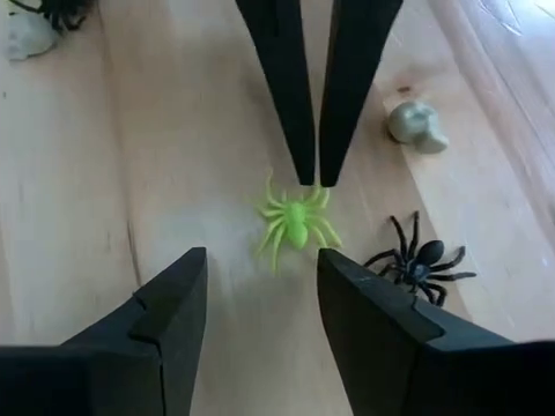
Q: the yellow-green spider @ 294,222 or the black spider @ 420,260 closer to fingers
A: The yellow-green spider
